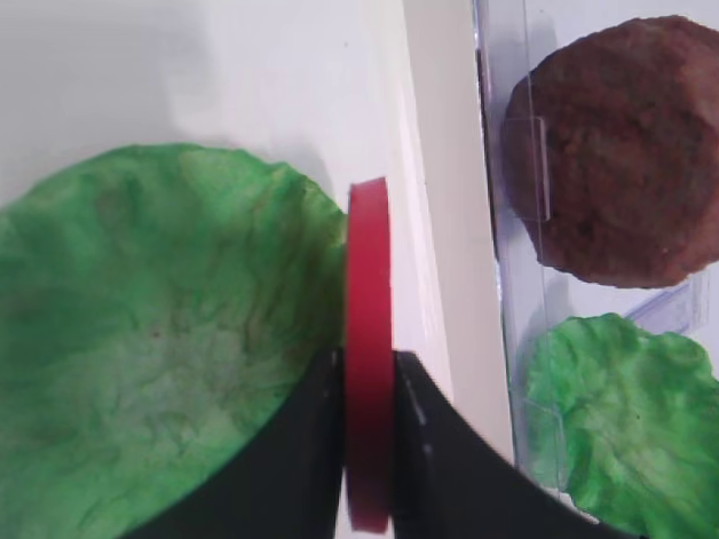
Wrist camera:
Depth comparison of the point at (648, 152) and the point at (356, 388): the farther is the point at (648, 152).
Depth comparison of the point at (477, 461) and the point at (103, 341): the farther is the point at (103, 341).
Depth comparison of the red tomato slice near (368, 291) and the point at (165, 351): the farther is the point at (165, 351).
